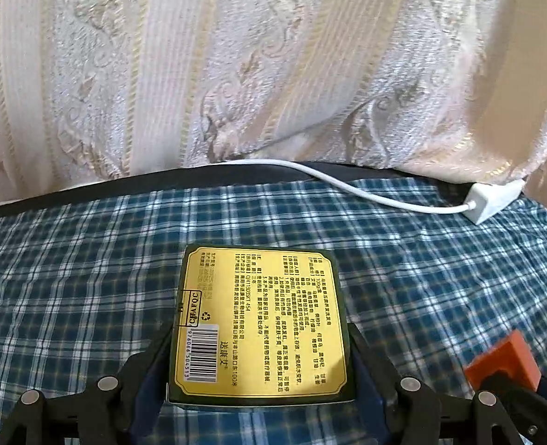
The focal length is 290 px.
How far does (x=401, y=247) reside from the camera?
0.25m

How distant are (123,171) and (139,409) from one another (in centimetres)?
31.3

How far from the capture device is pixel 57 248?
22.0cm

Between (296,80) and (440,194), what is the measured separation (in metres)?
0.24

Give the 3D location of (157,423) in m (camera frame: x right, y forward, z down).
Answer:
(-0.065, 0.122, 0.112)

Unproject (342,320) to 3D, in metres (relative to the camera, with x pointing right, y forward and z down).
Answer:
(0.027, 0.102, 0.037)

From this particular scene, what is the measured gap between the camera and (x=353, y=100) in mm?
250

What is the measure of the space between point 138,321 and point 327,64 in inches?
10.46

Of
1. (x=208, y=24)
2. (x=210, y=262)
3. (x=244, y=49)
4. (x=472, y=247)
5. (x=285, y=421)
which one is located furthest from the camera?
(x=472, y=247)

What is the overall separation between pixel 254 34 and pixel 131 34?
0.387ft

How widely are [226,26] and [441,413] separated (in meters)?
0.30

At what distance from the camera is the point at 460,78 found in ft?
0.80

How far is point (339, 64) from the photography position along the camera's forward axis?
226 millimetres

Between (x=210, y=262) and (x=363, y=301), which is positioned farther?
(x=363, y=301)

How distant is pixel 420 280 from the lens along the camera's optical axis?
22.1 centimetres

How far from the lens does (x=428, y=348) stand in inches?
6.74

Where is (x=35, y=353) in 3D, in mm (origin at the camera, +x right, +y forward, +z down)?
(-175, 138, 91)

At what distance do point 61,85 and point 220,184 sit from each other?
0.21 meters

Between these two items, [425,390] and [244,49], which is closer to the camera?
[425,390]

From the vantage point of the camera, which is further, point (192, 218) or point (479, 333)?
point (192, 218)

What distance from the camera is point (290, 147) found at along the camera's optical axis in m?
0.33

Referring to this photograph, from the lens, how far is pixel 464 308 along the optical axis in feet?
0.65

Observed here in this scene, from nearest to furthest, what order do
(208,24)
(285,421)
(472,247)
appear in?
(285,421) < (208,24) < (472,247)
